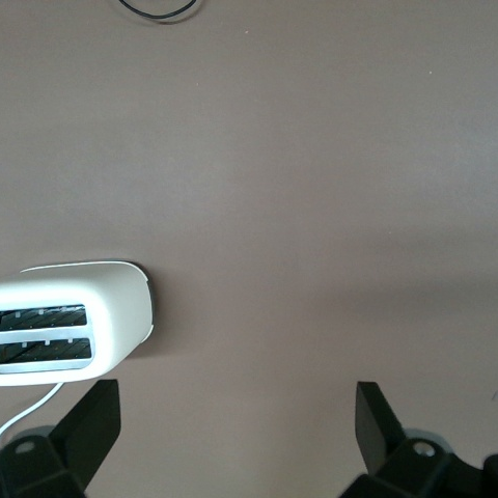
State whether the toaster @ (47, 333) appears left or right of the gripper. left
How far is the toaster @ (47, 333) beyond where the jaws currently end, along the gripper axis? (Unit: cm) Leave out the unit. 33.5
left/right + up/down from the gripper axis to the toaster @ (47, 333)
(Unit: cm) left by 26.2, then down by 6.8
